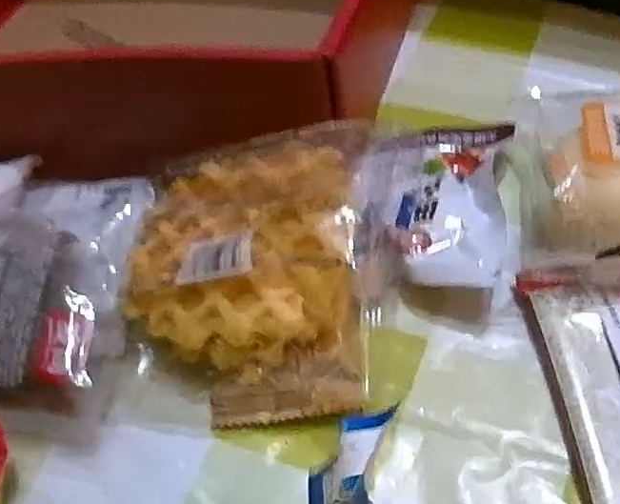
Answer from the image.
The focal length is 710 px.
Q: Which one is farther, camera-wise: point (39, 156) or point (221, 285)?
A: point (39, 156)
Q: How far from the camera would you say point (607, 39) is in inches?
A: 13.3
Q: In terms of distance to the camera, which is greater: point (259, 470) or point (68, 47)?
A: point (68, 47)
Q: Work out how far point (275, 127) is from the camera's viewpoint. Give it in inches.
A: 10.0
Q: Between point (221, 285) and point (275, 127), what's the distance in inches?
A: 2.7
Q: What distance is point (177, 379) from the camera at in inches?
A: 9.5
Q: Find the distance between point (259, 470) and point (68, 47). Give it in inches.
A: 11.5
